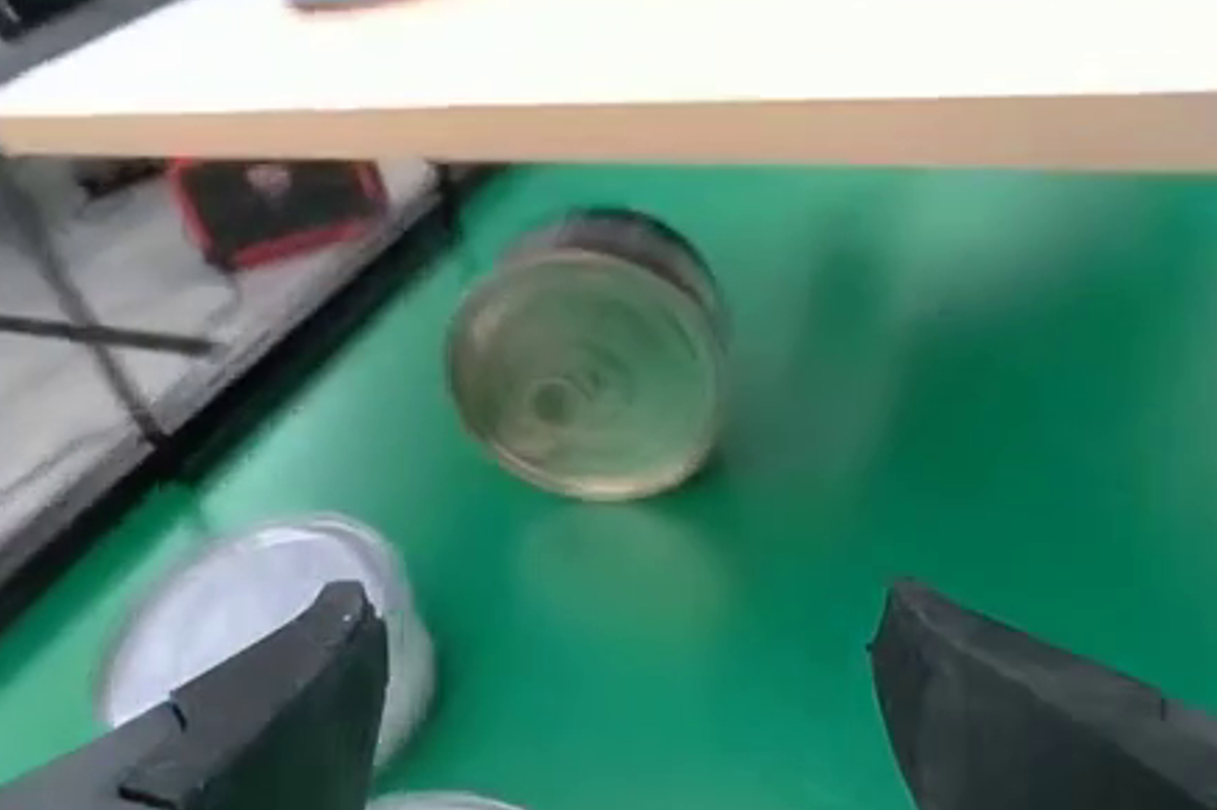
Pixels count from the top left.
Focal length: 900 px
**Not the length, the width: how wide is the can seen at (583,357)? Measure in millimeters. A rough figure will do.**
85

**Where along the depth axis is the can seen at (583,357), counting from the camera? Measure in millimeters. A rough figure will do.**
277

